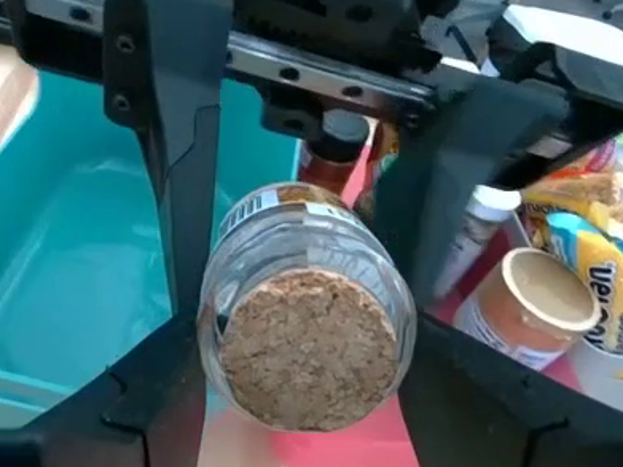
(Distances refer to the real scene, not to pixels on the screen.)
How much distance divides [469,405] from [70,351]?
0.294 metres

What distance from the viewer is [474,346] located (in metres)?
0.087

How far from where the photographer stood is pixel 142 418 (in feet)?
0.193

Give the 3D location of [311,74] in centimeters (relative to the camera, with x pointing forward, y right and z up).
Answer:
(15.0, 0.0, 4.6)

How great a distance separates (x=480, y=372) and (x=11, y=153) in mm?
331

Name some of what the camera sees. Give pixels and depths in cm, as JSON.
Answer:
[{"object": "jar", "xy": [308, 324], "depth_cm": 8.4}]

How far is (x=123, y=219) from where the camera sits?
394mm

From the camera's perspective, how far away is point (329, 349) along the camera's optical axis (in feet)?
0.282

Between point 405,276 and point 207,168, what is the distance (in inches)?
2.52

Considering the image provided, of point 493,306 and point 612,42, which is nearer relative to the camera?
point 493,306

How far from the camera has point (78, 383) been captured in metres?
0.295

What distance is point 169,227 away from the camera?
0.394 feet

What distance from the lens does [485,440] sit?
0.072 metres

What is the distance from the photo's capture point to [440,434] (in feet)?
0.276

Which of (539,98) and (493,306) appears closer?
(539,98)

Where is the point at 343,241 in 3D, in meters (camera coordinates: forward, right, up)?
(0.094, 0.005, -0.001)

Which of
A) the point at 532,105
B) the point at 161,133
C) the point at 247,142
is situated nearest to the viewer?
the point at 161,133

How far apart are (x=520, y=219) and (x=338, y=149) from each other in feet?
0.428
